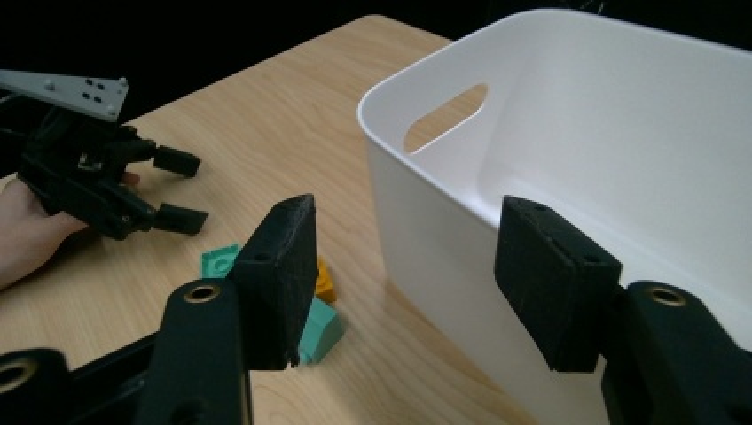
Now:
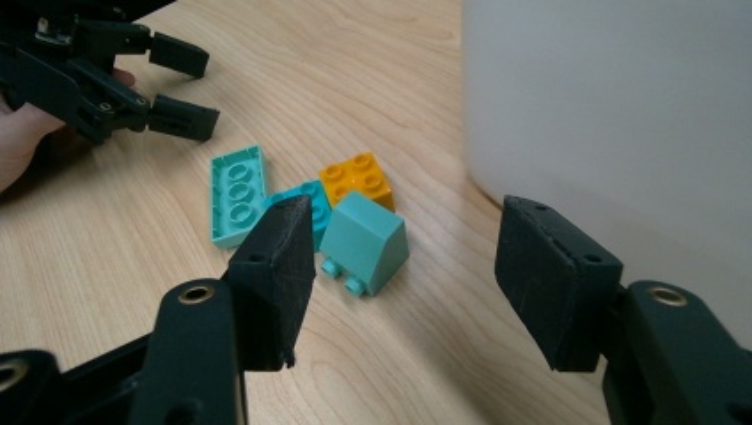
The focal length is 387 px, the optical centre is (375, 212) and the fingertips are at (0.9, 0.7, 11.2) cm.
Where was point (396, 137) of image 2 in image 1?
[341, 239]
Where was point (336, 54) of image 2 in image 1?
[301, 163]
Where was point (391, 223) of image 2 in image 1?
[328, 315]
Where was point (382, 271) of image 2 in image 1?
[323, 346]
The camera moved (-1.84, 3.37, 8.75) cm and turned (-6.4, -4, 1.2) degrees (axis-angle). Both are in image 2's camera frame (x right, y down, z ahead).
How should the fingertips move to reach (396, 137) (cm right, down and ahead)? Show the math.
Same point in image 1: (341, 239)
Lens distortion: small
With the camera's turn undone = (341, 239) rotated by (6.4, 4, -1.2) degrees = (368, 196)
Shift in y = 196 − 137 = 59 px
Pixels from centre = 196 − 212 = -16 px
Depth = (focal length × move down − pixels from centre × move ahead) ÷ shift = (387 × 3.37 − (-16) × 8.75) ÷ 59 = (1304.19 − (-140)) ÷ 59 = 1444.19 ÷ 59 = 24.5 cm
Right of the camera = (x − centre x) × depth ÷ focal length = (396 − 375) × 24.5 ÷ 387 = 1.3 cm
Down from the camera = (y − centre y) × depth ÷ focal length = (137 − 212) × 24.5 ÷ 387 = -4.7 cm
Offset = (right, down, depth) − fingertips = (1.3, -4.7, 24.5) − (0.9, 0.7, 11.2) = (0.4, -5.4, 13.3) cm
If I closed now, would that point be between the fingertips? no
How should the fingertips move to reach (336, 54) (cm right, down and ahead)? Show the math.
Same point in image 1: (301, 163)
Lens distortion: small
With the camera's turn undone = (301, 163) rotated by (6.4, 4, -1.2) degrees = (326, 120)
Shift in y = 120 − 54 = 66 px
Pixels from centre = 120 − 212 = -92 px
Depth = (focal length × move down − pixels from centre × move ahead) ÷ shift = (387 × 3.37 − (-92) × 8.75) ÷ 66 = (1304.19 − (-805)) ÷ 66 = 2109.19 ÷ 66 = 32.0 cm
Right of the camera = (x − centre x) × depth ÷ focal length = (336 − 375) × 32.0 ÷ 387 = -3.2 cm
Down from the camera = (y − centre y) × depth ÷ focal length = (54 − 212) × 32.0 ÷ 387 = -13.1 cm
Offset = (right, down, depth) − fingertips = (-3.2, -13.1, 32.0) − (0.9, 0.7, 11.2) = (-4.1, -13.8, 20.8) cm
If I closed now, would that point be between the fingertips? no
